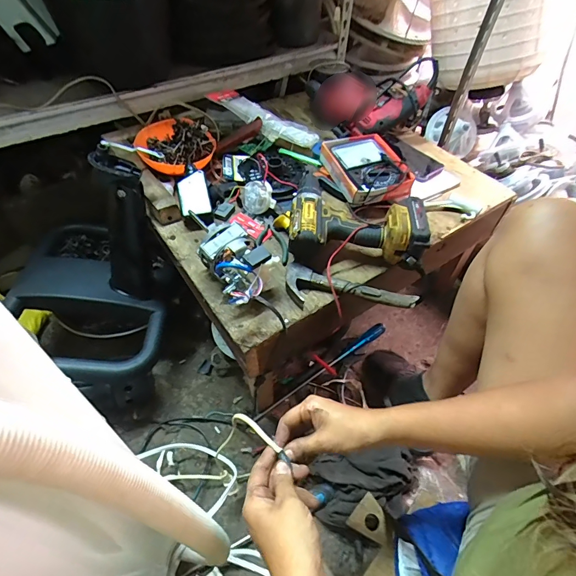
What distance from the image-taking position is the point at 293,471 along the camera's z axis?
411 millimetres

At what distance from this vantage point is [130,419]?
780 millimetres

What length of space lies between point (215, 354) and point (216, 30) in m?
0.727

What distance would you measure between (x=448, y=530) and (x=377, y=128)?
2.476ft

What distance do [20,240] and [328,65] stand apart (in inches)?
34.02

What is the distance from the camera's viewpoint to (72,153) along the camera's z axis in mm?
892

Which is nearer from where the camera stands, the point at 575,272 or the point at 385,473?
the point at 575,272

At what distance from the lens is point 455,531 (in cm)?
50.7

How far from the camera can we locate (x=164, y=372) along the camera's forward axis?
0.869 meters

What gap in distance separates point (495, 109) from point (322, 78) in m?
0.513

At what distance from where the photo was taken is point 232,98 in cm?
86.3

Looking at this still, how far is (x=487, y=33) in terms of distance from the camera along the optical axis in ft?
2.471

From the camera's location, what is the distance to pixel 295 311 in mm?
578

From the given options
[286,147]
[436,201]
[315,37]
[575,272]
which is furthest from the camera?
[315,37]

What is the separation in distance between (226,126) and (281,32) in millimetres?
336

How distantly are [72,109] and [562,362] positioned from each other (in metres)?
0.920

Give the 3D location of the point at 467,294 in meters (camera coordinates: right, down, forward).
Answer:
(0.260, 0.010, 0.550)

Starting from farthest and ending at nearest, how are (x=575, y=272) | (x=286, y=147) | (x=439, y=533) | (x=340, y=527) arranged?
(x=286, y=147), (x=340, y=527), (x=439, y=533), (x=575, y=272)

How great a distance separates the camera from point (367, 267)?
637 mm

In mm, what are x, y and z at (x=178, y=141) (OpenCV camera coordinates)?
(-215, -286, 740)

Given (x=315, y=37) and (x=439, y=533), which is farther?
(x=315, y=37)

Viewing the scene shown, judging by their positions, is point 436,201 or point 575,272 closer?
point 575,272

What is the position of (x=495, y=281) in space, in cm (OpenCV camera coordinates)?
(26.5, -0.8, 48.3)
